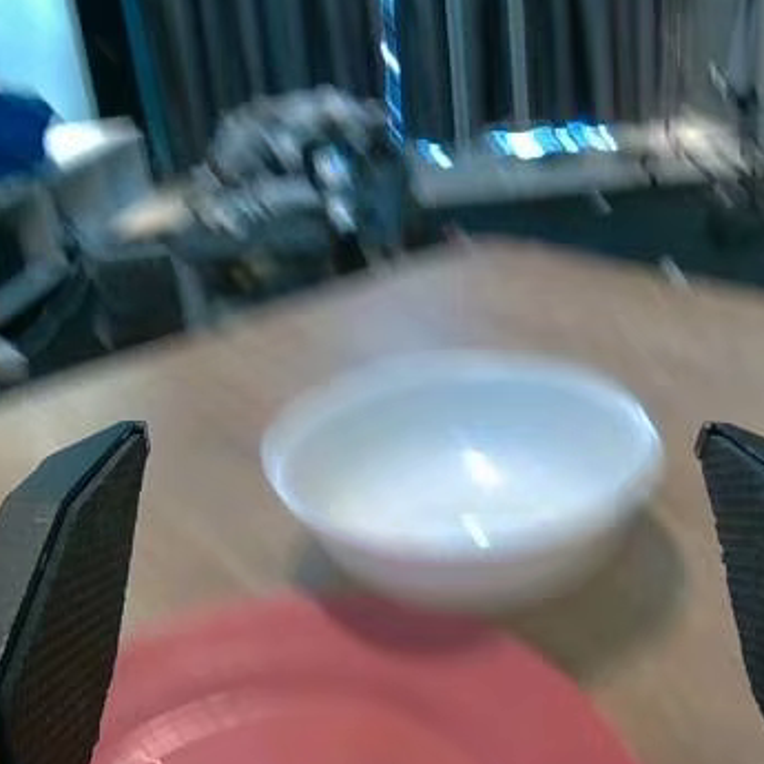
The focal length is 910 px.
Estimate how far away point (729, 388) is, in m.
0.47
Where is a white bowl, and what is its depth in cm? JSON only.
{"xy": [459, 477], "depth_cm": 39.9}
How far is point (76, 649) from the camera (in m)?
0.08
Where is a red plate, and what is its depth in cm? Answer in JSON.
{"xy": [362, 738], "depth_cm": 26.3}
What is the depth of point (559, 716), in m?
0.26
